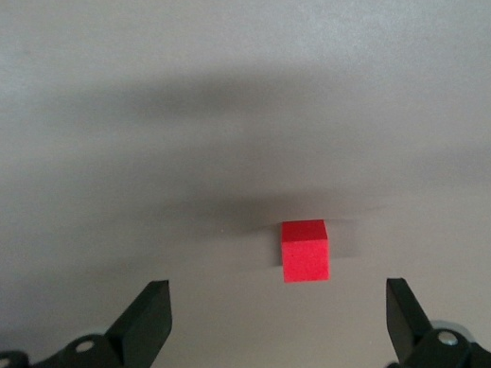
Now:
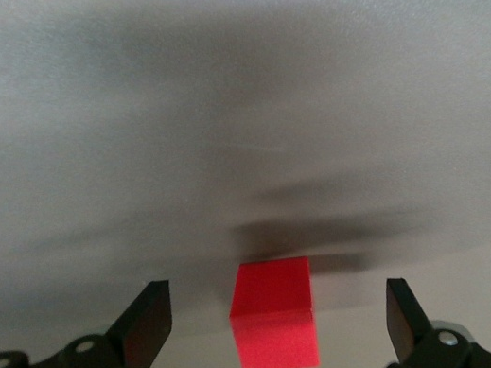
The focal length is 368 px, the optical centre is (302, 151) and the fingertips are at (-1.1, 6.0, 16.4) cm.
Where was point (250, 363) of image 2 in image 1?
[288, 275]
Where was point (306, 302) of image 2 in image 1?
[324, 237]
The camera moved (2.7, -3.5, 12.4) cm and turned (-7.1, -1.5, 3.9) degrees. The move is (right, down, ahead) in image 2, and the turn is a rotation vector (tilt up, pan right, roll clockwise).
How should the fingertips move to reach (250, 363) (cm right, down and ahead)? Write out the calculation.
In image 1: (288, 275)
Lens distortion: small
Without the rotation = (288, 275) rotated by (7.1, 1.5, -3.9) degrees = (305, 226)
Shift in y = 226 − 363 = -137 px
Pixels from centre = 226 − 151 = 75 px
Depth = (focal length × move down − pixels from centre × move ahead) ÷ shift = (368 × (-3.5) − 75 × 12.4) ÷ (-137) = (-1288 − 930) ÷ (-137) = -2218 ÷ (-137) = 16.2 cm
Right of the camera = (x − centre x) × depth ÷ focal length = (250 − 302) × 16.2 ÷ 368 = -2.3 cm
Down from the camera = (y − centre y) × depth ÷ focal length = (363 − 151) × 16.2 ÷ 368 = 9.3 cm
From the fingertips = (right, down, depth) − fingertips = (-2.3, 9.3, 16.2) − (-1.1, 6.0, 16.4) = (-1.2, 3.3, -0.2) cm
Is that point where the fingertips would close? no
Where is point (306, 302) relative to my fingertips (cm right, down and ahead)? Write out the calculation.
In image 1: (324, 237)
Lens distortion: small
Without the rotation = (324, 237) rotated by (7.1, 1.5, -3.9) degrees = (337, 188)
Shift in y = 188 − 302 = -114 px
Pixels from centre = 188 − 151 = 37 px
Depth = (focal length × move down − pixels from centre × move ahead) ÷ shift = (368 × (-3.5) − 37 × 12.4) ÷ (-114) = (-1288 − 458.8) ÷ (-114) = -1746.8 ÷ (-114) = 15.3 cm
Right of the camera = (x − centre x) × depth ÷ focal length = (306 − 302) × 15.3 ÷ 368 = 0.2 cm
Down from the camera = (y − centre y) × depth ÷ focal length = (302 − 151) × 15.3 ÷ 368 = 6.3 cm
From the fingertips = (right, down, depth) − fingertips = (0.2, 6.3, 15.3) − (-1.1, 6.0, 16.4) = (1.3, 0.3, -1.1) cm
Is that point where the fingertips would close? yes
